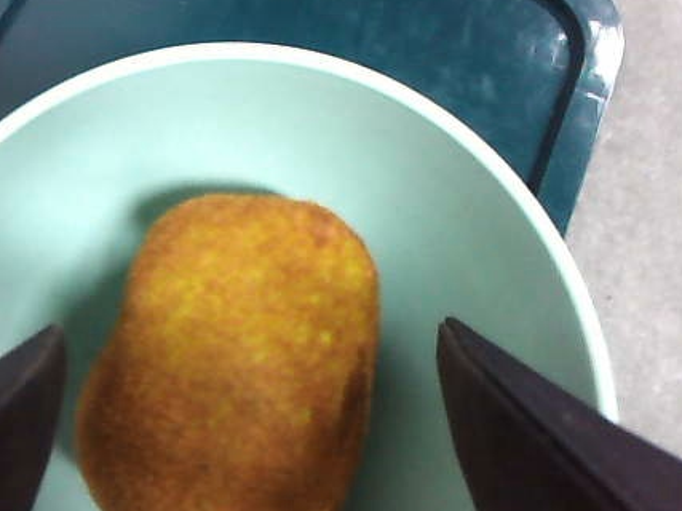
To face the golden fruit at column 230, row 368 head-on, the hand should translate 0.5 centimetres to the left and 0.5 centimetres down.
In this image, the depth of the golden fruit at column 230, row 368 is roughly 12.6 centimetres.
